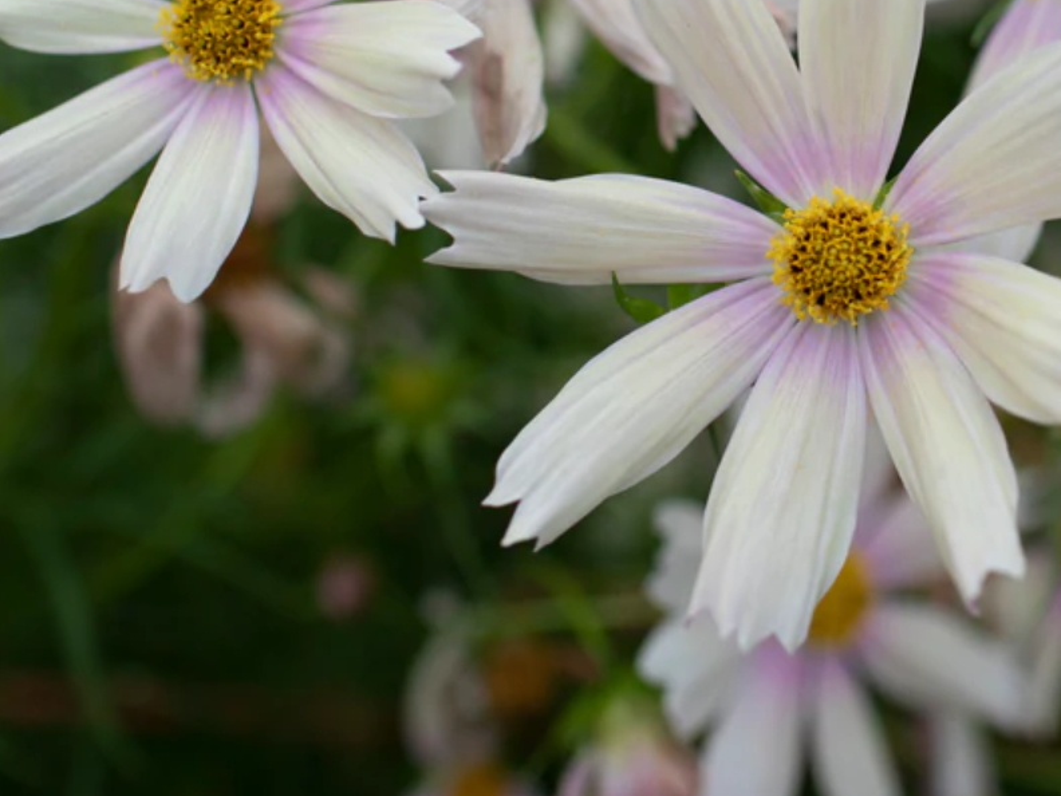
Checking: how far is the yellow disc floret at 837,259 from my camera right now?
26.4 centimeters
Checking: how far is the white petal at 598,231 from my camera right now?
25.7 centimeters
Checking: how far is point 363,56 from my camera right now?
25.7 centimeters
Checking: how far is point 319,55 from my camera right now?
26.5 centimeters
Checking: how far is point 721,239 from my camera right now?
26.6 centimeters
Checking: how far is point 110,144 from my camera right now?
26.2 centimeters
